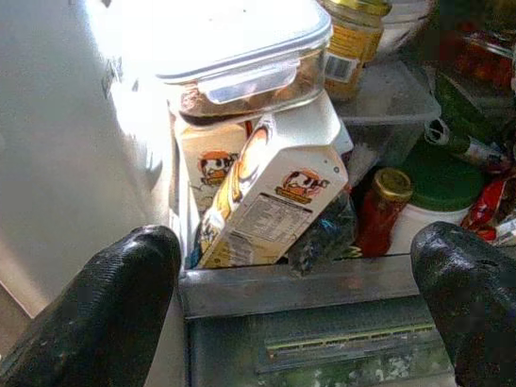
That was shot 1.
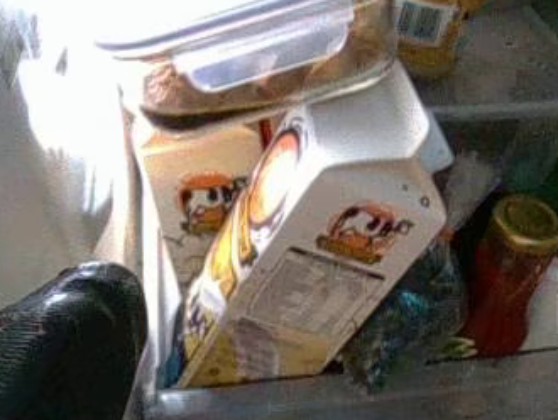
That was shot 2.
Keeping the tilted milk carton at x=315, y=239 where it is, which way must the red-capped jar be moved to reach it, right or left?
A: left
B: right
A

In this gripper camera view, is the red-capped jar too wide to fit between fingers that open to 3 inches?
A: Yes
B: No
B

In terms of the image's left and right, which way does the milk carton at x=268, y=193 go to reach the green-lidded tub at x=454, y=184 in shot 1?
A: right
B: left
A

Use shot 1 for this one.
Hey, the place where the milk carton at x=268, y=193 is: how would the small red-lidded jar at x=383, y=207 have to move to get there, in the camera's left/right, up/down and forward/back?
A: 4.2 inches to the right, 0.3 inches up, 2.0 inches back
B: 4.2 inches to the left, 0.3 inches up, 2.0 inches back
B

